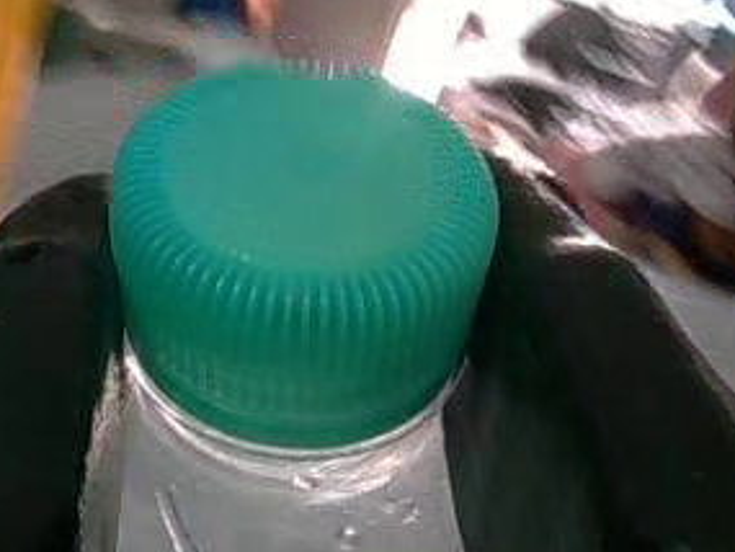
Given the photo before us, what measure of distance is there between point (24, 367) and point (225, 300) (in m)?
0.016

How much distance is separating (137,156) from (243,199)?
1.1 cm

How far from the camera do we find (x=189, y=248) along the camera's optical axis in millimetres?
76

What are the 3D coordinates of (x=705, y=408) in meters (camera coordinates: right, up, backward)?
(0.020, -0.008, -0.070)

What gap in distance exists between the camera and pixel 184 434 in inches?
3.25

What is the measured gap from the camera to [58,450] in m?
0.060

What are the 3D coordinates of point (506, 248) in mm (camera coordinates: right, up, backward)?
(10, 2, -83)

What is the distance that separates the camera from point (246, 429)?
0.079m

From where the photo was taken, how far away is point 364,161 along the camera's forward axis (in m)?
0.085

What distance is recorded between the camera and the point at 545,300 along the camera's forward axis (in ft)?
0.248

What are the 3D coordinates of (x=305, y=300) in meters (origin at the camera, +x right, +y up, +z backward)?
(-0.004, -0.002, -0.074)

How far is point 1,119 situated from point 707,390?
1.531ft

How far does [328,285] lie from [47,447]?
0.075ft

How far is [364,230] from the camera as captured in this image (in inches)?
3.08

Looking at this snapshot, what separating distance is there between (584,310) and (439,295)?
10 mm

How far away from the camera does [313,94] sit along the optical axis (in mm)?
91

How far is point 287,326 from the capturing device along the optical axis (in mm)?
74
